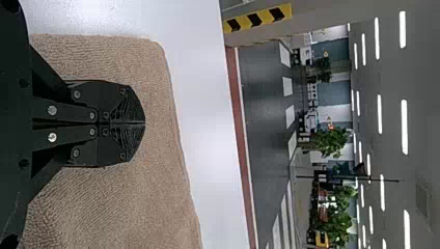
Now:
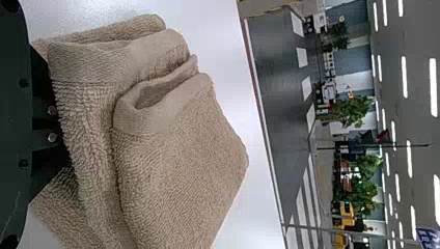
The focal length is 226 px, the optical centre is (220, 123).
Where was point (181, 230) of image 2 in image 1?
out of view
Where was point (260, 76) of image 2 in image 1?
[246, 102]
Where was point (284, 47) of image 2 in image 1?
[272, 75]
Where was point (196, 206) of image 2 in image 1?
out of view
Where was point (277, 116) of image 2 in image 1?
[259, 142]
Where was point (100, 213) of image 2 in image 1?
out of view
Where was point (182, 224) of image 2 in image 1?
out of view
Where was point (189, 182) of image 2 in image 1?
out of view
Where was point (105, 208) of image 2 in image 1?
out of view
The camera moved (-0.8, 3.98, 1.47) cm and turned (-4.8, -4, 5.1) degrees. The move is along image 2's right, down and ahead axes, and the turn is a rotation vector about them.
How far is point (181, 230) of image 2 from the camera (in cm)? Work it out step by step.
Same point in image 1: out of view, so can't triangulate
Depth by eye ~ 15.9 cm
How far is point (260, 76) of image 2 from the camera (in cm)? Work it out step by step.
Same point in image 1: (246, 102)
Lens distortion: small
Corrected for the turn = (246, 102) rotated by (4.8, 4, -5.1) degrees = (260, 79)
Disparity in y = 79 - 76 = 3 px, too small to triangulate
Depth by eye ~ 292.9 cm
